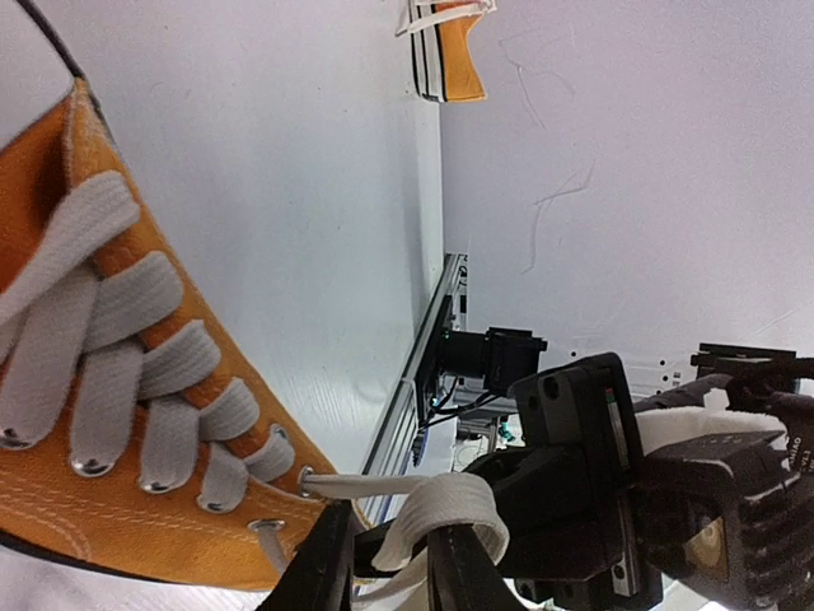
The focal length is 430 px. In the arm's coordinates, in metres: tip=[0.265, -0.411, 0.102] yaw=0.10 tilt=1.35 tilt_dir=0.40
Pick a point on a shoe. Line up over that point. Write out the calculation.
Shoe: pixel (439, 26)
Going straight down, the gripper lands at: (397, 516)
Offset right in the image ≈ 0.331 m
Offset up in the image ≈ 0.277 m
Image right, in the arm's axes = (cos(yaw), sin(yaw)) = (cos(0.10), sin(0.10)) = (0.995, 0.100)
Image up, in the arm's axes = (-sin(yaw), cos(yaw)) = (-0.100, 0.995)
Move = offset right × image right + offset up × image up = 0.331 × (0.995, 0.100) + 0.277 × (-0.100, 0.995) = (0.302, 0.309) m
Target = tip + move = (0.265, -0.411) + (0.302, 0.309) = (0.567, -0.102) m
Length of the move = √(0.302² + 0.309²) = 0.432 m
Lined up to begin with (within 0.02 m)? 0.432 ≥ 0.02, so no
